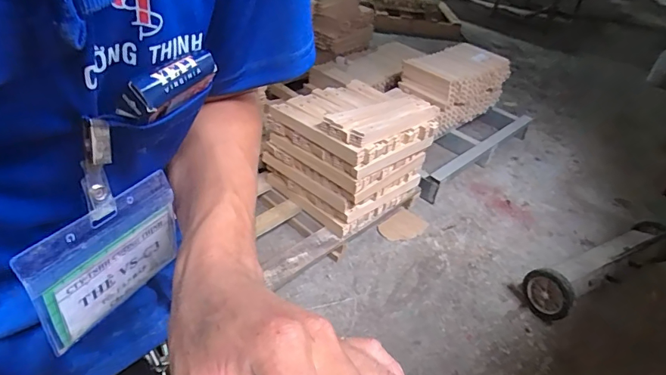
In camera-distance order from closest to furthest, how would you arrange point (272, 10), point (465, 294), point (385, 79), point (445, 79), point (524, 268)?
point (272, 10) < point (465, 294) < point (524, 268) < point (445, 79) < point (385, 79)

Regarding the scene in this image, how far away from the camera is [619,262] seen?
1674 millimetres

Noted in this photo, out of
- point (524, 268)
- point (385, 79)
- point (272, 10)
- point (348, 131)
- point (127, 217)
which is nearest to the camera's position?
point (127, 217)

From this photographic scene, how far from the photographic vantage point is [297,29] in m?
0.318

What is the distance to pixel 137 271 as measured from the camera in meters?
0.299

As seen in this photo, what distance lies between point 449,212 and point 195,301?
1.858 metres

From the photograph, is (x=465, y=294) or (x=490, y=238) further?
(x=490, y=238)

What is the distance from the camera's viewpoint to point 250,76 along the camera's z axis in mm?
338

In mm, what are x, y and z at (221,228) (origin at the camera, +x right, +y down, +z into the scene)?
(-68, 25, 267)

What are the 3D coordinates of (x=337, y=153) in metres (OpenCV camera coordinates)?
(0.014, -0.112, 1.456)

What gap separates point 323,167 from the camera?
5.012 ft

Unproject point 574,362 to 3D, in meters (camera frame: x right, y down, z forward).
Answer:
(0.779, 0.566, 1.415)

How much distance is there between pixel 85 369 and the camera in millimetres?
391

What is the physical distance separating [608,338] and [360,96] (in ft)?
4.152

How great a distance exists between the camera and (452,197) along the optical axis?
208.6 centimetres

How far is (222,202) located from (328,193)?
1.276 meters

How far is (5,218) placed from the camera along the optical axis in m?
0.252

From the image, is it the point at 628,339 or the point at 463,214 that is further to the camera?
the point at 463,214

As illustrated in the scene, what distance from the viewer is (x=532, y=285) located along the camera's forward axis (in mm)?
1539

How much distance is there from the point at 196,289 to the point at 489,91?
8.375 feet

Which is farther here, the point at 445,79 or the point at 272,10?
the point at 445,79

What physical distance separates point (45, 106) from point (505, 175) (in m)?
2.311

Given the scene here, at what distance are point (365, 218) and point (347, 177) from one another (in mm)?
247
